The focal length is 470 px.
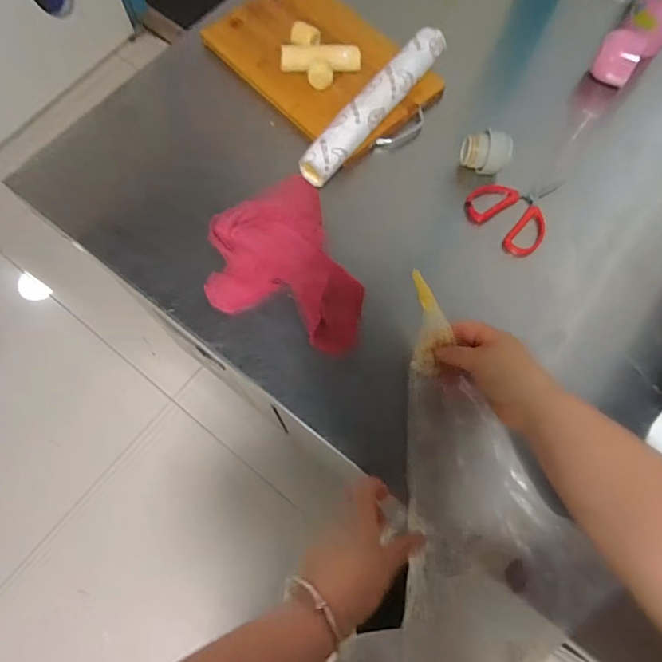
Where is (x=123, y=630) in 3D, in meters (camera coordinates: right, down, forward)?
(-0.544, 0.784, 1.238)

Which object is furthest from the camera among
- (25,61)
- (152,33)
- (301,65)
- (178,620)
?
(152,33)

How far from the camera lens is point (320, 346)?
21.16 inches

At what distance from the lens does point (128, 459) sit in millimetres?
1337

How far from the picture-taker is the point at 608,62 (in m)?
0.66

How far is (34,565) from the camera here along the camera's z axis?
4.085 ft

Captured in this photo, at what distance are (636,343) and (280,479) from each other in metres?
1.00

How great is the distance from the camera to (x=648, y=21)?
64.8 cm

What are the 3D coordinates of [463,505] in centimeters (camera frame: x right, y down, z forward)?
(13.1, 17.2, 46.7)

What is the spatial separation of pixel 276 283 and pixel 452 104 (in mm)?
630

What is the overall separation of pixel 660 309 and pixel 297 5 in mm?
641

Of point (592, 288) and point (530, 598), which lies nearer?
point (530, 598)

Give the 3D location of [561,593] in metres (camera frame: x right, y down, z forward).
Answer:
(0.208, 0.237, 0.427)

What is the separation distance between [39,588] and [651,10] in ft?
5.67

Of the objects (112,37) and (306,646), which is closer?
(306,646)

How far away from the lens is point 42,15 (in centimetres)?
146.8

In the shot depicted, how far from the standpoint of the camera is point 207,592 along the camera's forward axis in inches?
50.51

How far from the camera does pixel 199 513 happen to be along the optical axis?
1.33 meters

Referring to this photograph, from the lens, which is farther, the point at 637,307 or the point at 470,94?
the point at 470,94

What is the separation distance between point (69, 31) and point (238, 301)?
1561 mm

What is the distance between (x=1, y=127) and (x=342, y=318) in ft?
5.17

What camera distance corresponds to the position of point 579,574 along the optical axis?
425 mm

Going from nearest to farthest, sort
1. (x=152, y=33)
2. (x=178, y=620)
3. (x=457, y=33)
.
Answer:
1. (x=457, y=33)
2. (x=178, y=620)
3. (x=152, y=33)
